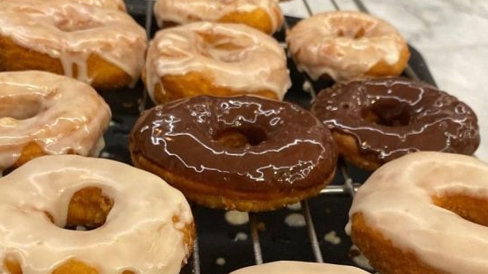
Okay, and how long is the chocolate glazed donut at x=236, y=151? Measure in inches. 3.1
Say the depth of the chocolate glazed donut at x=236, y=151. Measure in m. 0.376
